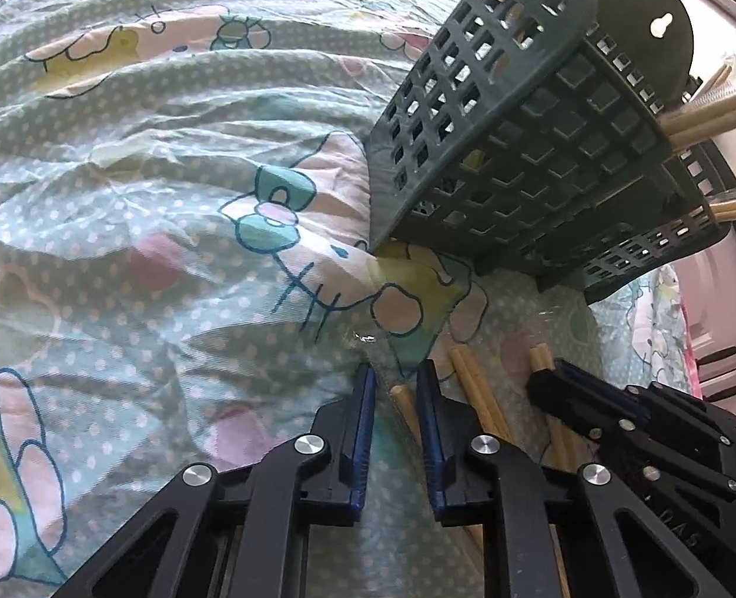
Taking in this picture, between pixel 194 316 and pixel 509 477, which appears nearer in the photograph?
pixel 509 477

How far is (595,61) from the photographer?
0.06m

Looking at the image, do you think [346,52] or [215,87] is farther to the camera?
[346,52]

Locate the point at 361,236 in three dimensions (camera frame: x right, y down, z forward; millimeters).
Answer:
(-2, -24, 139)

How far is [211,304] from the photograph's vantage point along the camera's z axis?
0.320 feet

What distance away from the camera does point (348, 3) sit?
22.3 cm

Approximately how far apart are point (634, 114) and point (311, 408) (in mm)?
133

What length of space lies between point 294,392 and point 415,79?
0.13 metres

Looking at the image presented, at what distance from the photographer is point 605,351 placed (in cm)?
20.1

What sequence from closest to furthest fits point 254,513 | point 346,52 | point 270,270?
1. point 254,513
2. point 270,270
3. point 346,52

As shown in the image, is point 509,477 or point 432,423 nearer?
point 509,477

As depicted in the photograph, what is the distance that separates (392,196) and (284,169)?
1.71 inches

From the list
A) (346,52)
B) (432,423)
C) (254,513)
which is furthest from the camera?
(346,52)

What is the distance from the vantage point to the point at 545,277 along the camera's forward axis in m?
0.18

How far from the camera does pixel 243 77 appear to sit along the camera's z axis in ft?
0.46

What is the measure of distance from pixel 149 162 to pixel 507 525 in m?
0.15

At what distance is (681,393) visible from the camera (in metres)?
0.14

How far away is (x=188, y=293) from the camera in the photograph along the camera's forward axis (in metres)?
0.10

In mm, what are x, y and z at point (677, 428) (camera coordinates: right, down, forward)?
(145, 63, 116)

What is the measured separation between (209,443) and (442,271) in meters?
0.11

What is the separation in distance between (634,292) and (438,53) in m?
0.27

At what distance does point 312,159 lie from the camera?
0.14 meters

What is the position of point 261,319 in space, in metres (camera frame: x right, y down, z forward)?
(-0.031, 0.006, 0.102)
